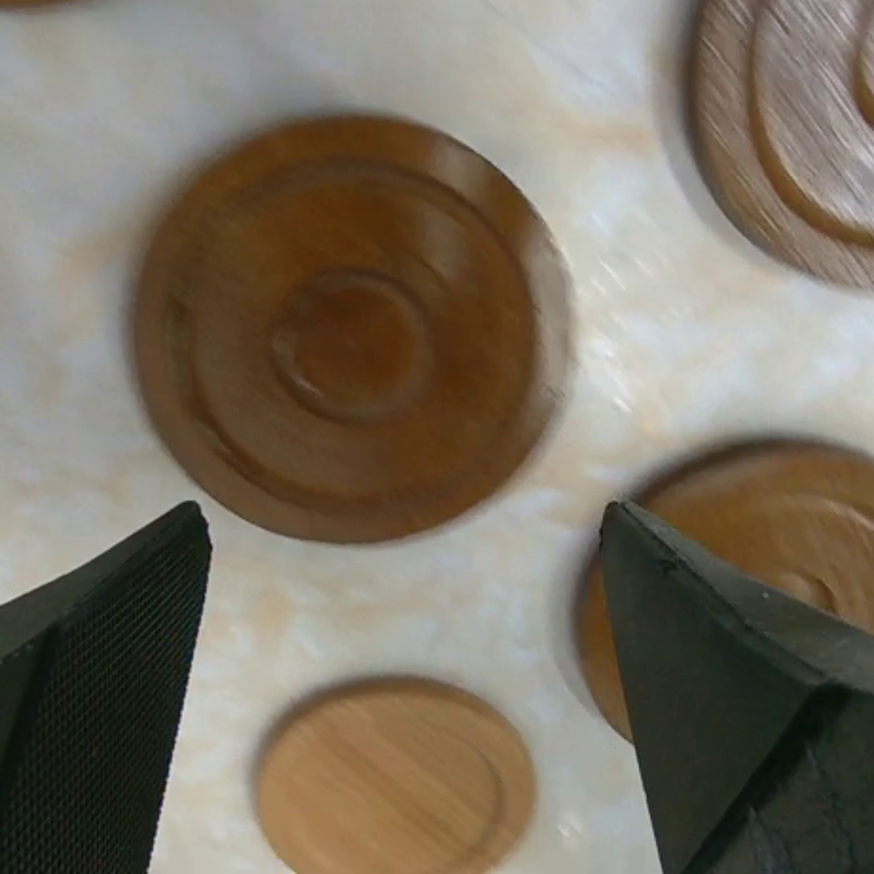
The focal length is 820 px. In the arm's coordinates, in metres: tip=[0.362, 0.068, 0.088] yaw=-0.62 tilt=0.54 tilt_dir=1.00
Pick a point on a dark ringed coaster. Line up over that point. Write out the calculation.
Dark ringed coaster: at (351, 325)
Where the gripper would land: (411, 413)
Gap right in the image ~ -0.015 m
Gap up in the image ~ 0.023 m
Image right, in the arm's axes = (cos(yaw), sin(yaw)) = (cos(-0.62), sin(-0.62)) = (0.814, -0.581)
Image up, in the arm's axes = (-sin(yaw), cos(yaw)) = (0.581, 0.814)
Move = gap right * image right + gap up * image up = -0.015 * (0.814, -0.581) + 0.023 * (0.581, 0.814) = (0.001, 0.027) m
New position = tip + move = (0.362, 0.068) + (0.001, 0.027) = (0.363, 0.095) m
Length of the move = sqrt(0.001**2 + 0.027**2) = 0.027 m
Lined up before the move (within 0.02 m)? 0.027 >= 0.02, so no
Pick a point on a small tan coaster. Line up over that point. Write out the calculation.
Small tan coaster: at (393, 780)
Where the gripper would land: (411, 413)
Gap right in the image ~ -0.005 m
Gap up in the image ~ -0.124 m
Image right, in the arm's axes = (cos(yaw), sin(yaw)) = (cos(-0.62), sin(-0.62)) = (0.814, -0.581)
Image up, in the arm's axes = (-sin(yaw), cos(yaw)) = (0.581, 0.814)
Move = gap right * image right + gap up * image up = -0.005 * (0.814, -0.581) + (-0.124) * (0.581, 0.814) = (-0.076, -0.098) m
New position = tip + move = (0.362, 0.068) + (-0.076, -0.098) = (0.286, -0.030) m
Length of the move = sqrt((-0.076)**2 + (-0.098)**2) = 0.124 m
Lined up before the move (within 0.02 m)? 0.124 >= 0.02, so no
